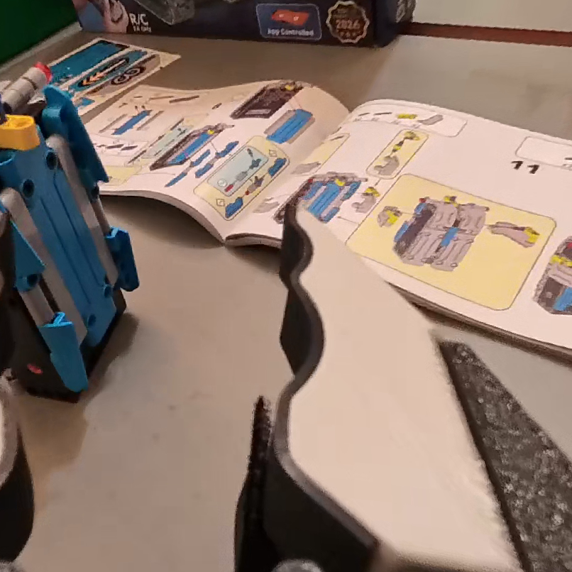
From the lens, the surface at (473,253) is about 25 centimetres away.
Out of the surface at (45,536) and the surface at (472,79), closest to the camera is the surface at (45,536).
The distance from the camera to the surface at (272,223) is 27 centimetres.
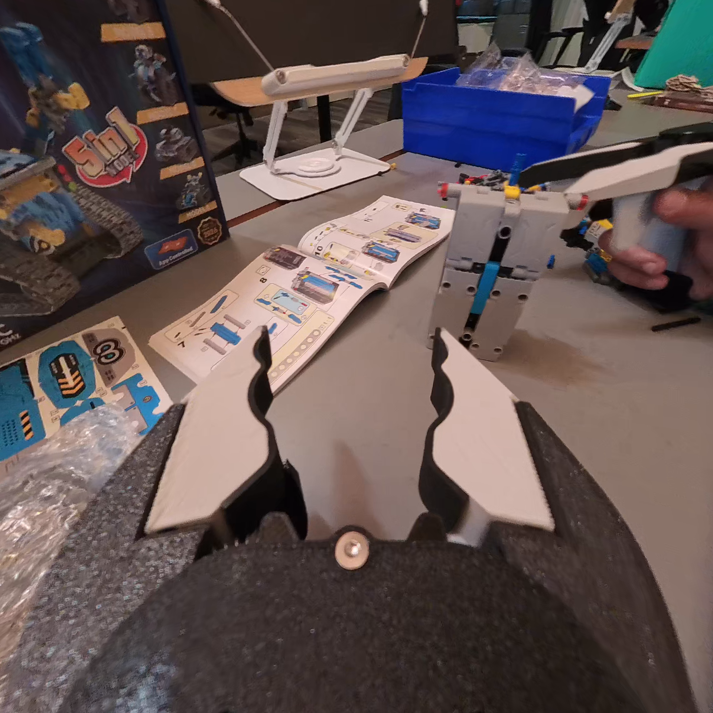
From the lens, the surface at (513,45) is about 437 centimetres away.
Out of the surface at (497,348) and the surface at (294,39), closest to the camera is the surface at (497,348).
The distance from the camera to the surface at (143,58) is 23 centimetres.
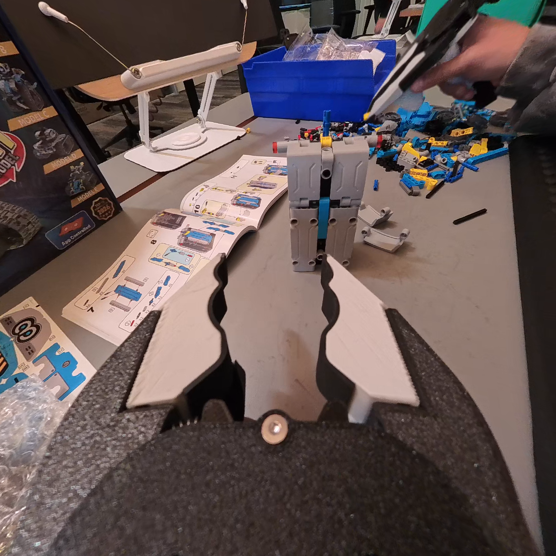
From the lens, the surface at (264,172) is about 38 centimetres away.
Out of the surface at (170,80) and the surface at (82,290), closest to the camera is the surface at (82,290).
The distance from the camera to the surface at (259,210) is 29 centimetres.
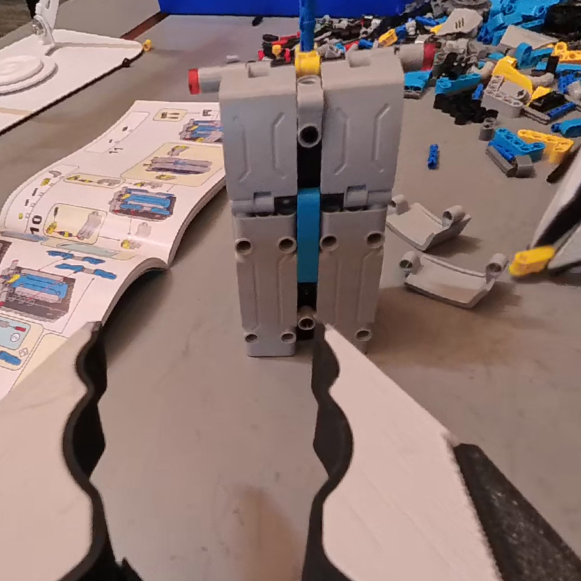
From the lens, the surface at (534,303) is about 26 centimetres away.
Out of the surface at (169,330) and the surface at (237,548), closest to the camera is the surface at (237,548).
The distance from the camera to the surface at (427,573) is 7 centimetres.
